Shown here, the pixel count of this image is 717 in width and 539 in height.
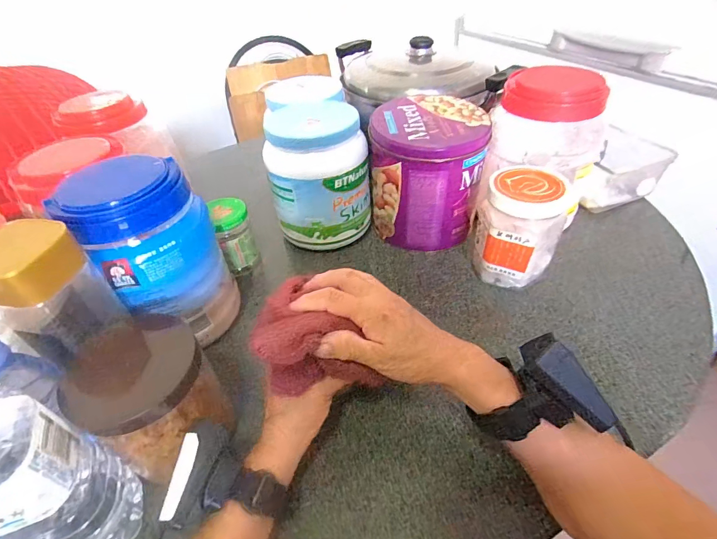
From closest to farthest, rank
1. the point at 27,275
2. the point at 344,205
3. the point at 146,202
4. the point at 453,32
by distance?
the point at 27,275, the point at 146,202, the point at 344,205, the point at 453,32

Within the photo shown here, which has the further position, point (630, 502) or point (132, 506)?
point (132, 506)

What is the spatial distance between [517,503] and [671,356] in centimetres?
23.5

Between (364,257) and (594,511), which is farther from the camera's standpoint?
(364,257)

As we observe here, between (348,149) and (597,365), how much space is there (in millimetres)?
381

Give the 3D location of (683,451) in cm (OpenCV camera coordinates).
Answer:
(91.7, 51.4, 110.2)

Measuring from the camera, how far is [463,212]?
52.0 centimetres

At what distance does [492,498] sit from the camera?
0.320m

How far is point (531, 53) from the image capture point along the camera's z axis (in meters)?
1.178

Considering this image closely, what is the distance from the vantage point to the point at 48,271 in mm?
274

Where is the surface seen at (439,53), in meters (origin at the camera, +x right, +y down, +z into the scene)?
(0.285, -0.765, 1.374)

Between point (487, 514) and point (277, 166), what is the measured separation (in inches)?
17.16

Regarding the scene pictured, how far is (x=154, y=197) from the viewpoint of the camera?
0.360m

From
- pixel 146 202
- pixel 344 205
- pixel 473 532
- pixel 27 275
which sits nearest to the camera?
pixel 27 275

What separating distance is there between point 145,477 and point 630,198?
72.1cm

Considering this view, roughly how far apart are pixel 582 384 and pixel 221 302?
359 millimetres

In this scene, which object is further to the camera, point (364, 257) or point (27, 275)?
point (364, 257)

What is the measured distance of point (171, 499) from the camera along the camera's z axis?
0.254 metres

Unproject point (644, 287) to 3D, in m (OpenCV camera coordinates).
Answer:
(0.344, 0.022, 0.471)

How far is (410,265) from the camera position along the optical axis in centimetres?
52.5

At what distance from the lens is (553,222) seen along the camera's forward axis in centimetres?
43.9

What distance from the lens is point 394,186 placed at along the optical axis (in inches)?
19.38

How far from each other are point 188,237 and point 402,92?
42.5cm
